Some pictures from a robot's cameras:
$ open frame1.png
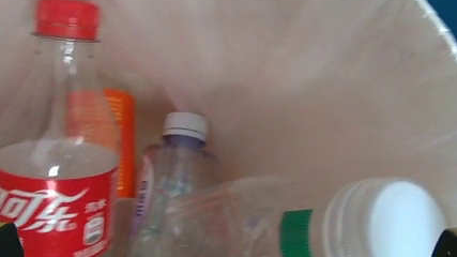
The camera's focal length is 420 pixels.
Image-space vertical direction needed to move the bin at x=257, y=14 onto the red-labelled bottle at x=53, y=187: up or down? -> down
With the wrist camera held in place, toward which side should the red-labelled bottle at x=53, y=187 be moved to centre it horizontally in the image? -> right
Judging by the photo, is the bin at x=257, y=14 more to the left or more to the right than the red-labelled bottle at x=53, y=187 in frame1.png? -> right
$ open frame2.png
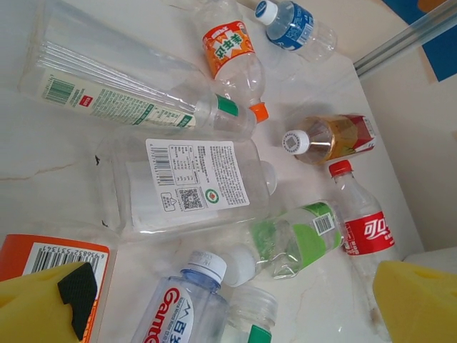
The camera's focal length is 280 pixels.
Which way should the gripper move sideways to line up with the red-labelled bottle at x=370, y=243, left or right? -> right
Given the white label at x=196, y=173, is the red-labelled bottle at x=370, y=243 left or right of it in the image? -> right
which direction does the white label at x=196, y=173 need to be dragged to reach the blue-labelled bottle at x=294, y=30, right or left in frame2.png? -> right
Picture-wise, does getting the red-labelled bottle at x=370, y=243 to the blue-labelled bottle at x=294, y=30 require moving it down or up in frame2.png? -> up
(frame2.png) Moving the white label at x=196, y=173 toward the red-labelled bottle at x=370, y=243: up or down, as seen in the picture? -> down
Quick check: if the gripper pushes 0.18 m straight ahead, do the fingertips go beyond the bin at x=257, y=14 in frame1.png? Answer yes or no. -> yes
